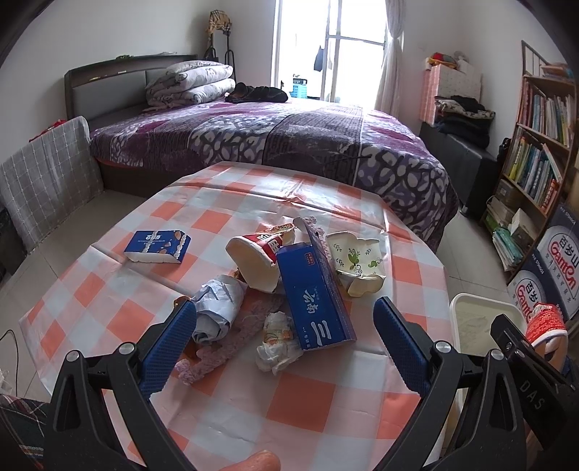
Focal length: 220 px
Any idea how far the flat blue snack packet at 157,246 is from the point at 368,419?
a: 0.350 meters b: 0.738 meters c: 1.554 meters d: 3.274 meters
Answer: a: 0.350 meters
Depth estimate for the long blue cardboard box at 315,294, please.
a: 0.207 meters b: 0.433 meters
Answer: a: 0.207 meters
The point at 333,301 is less than 0.094 meters from camera, true?
a: No b: Yes
Answer: a: No
Is the distance from the camera to the worktop at 308,405 smaller than the distance from the camera to the flat blue snack packet at 157,246?
a: Yes b: No
Answer: a: Yes
